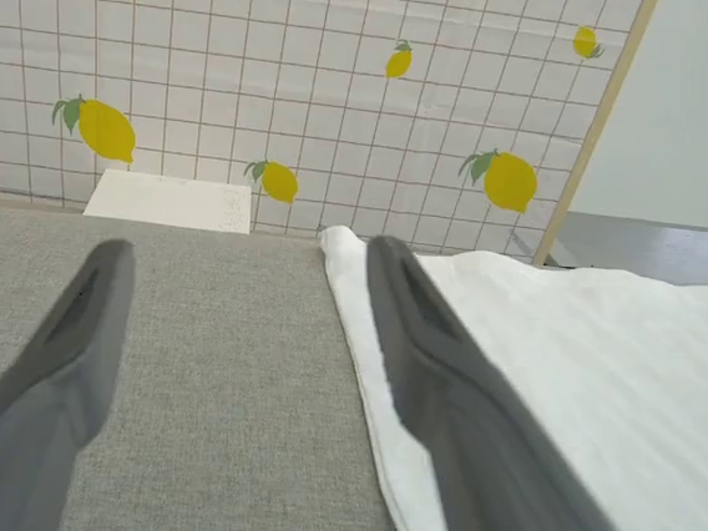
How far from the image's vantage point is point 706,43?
3.477ft

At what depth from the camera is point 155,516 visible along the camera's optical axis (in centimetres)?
21.3

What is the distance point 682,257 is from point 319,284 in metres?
1.14

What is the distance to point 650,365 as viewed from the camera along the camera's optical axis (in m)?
0.36

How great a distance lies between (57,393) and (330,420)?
203mm

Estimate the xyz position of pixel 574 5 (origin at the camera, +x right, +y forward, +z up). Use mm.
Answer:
(278, 826, 334)

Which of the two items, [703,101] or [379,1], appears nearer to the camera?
[379,1]

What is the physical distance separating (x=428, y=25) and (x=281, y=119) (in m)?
0.23

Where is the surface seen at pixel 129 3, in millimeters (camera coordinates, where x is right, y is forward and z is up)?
(-285, 728, 340)

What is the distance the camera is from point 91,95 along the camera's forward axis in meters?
0.79

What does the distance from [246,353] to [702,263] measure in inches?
49.42

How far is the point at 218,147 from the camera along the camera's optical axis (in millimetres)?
864

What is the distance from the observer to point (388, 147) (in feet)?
2.97

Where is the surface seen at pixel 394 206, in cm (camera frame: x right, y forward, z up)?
(5.8, 96.1, 9.2)

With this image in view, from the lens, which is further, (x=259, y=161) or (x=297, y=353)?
(x=259, y=161)

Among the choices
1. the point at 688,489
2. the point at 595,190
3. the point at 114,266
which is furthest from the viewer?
the point at 595,190

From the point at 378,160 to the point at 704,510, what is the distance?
2.262 feet

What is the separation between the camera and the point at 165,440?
240 mm

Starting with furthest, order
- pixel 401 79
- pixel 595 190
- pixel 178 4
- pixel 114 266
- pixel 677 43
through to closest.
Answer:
1. pixel 595 190
2. pixel 677 43
3. pixel 401 79
4. pixel 178 4
5. pixel 114 266

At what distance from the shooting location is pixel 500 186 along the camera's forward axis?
3.170 feet

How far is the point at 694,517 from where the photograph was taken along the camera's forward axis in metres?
0.27

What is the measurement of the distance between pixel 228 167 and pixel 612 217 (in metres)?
0.74

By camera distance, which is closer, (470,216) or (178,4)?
(178,4)
